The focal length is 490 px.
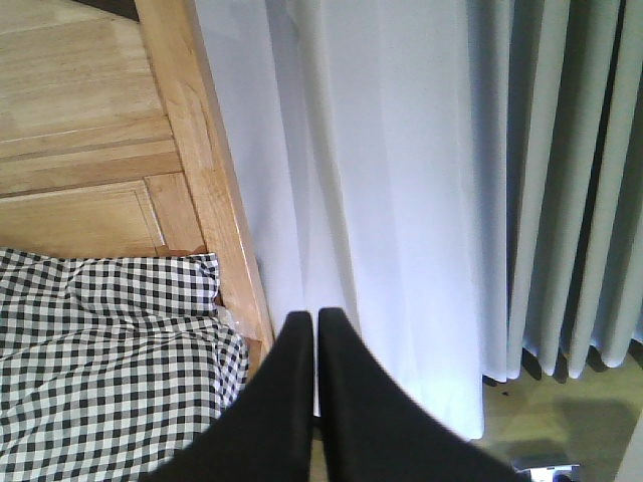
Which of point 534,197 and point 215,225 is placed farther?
point 534,197

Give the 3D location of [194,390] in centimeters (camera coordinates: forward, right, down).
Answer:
(65.4, -15.2, 22.3)

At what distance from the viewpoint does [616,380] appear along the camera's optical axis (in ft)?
3.976

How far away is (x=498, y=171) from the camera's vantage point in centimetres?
94.2

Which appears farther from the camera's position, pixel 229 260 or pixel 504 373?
pixel 504 373

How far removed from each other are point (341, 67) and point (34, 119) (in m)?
0.454

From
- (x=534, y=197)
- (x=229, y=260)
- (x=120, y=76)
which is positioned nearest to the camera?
(x=120, y=76)

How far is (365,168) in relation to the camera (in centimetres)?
83.3

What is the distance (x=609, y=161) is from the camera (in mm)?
927

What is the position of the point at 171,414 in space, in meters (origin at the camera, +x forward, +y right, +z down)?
(0.629, -0.175, 0.244)

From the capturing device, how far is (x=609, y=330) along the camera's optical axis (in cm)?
116.7

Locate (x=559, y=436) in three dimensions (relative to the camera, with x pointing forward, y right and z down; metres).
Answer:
(1.110, 0.547, 0.478)

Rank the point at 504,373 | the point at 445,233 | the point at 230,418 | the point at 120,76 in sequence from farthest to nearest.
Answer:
the point at 504,373 → the point at 445,233 → the point at 120,76 → the point at 230,418

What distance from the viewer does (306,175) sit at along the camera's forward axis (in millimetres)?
881

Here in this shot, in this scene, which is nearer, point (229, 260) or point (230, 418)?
point (230, 418)

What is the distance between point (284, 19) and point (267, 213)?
1.079ft

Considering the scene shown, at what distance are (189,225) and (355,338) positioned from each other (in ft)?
2.406

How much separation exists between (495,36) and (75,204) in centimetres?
73.3

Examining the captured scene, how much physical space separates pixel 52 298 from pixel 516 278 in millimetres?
882

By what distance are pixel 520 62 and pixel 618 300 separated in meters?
0.598

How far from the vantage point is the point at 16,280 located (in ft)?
2.508

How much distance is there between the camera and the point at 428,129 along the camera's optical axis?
2.701 feet

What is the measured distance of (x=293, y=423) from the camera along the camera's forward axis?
7.2 cm
